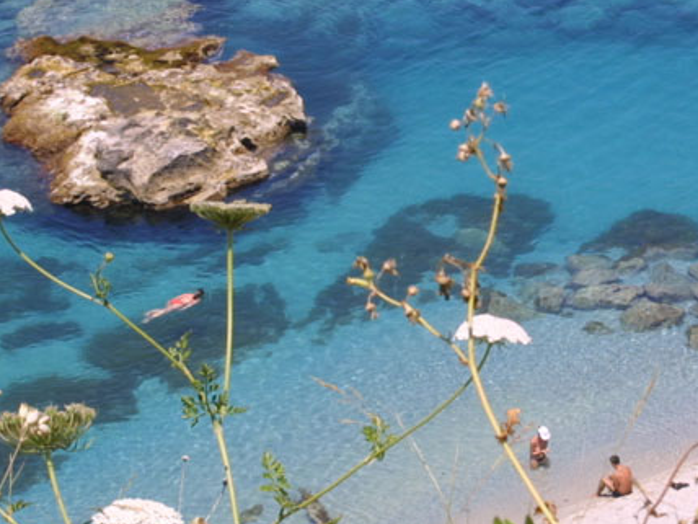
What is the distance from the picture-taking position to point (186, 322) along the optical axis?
11279 mm

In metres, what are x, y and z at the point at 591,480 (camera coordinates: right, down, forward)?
(1.62, 1.46, 10.03)

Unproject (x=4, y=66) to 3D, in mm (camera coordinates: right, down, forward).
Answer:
(-3317, -1891, 14707)

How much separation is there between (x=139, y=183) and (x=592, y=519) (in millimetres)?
4885

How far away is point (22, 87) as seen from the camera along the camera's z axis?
545 inches

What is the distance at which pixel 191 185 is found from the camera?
41.0ft

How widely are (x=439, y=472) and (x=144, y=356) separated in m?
2.49

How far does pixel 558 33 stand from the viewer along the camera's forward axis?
49.4 ft

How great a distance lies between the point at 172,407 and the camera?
35.0ft

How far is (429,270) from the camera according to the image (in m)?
11.9

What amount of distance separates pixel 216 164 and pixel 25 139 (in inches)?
72.9

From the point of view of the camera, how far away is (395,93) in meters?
14.2

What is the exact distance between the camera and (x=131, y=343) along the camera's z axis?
11.3m

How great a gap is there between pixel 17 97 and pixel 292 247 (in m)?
3.27

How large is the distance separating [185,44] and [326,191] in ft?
8.73

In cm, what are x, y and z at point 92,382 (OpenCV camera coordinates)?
(-183, 86, 1090)

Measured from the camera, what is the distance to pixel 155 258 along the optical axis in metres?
12.1
